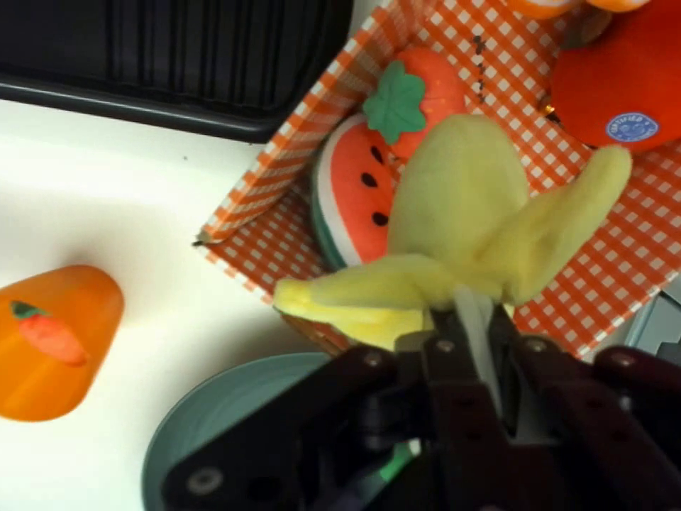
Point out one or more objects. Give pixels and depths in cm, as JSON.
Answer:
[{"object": "strawberry plush", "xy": [434, 81], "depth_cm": 25.1}, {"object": "peeled banana plush", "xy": [460, 191], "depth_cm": 16.3}, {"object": "watermelon wedge", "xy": [355, 195], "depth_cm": 25.9}]

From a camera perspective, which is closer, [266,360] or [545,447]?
[545,447]

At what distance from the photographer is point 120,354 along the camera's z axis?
37.7 centimetres

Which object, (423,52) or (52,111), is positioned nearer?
(423,52)

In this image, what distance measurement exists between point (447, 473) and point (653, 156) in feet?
0.863

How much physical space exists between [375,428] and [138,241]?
0.268m

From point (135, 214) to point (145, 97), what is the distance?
8.0 centimetres

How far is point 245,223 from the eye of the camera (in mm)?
266

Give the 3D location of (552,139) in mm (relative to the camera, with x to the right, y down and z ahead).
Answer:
(126, -69, 306)

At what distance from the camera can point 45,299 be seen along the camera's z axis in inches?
11.25

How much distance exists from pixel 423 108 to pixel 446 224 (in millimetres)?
112

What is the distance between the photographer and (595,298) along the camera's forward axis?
26.0cm

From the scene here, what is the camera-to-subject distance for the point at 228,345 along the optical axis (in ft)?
1.218

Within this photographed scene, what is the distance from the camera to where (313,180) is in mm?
273

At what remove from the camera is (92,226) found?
34.3 centimetres

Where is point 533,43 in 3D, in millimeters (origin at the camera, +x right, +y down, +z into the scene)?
(108, -118, 287)

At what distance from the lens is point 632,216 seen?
0.266 m

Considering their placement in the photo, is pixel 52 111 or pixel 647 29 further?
pixel 52 111
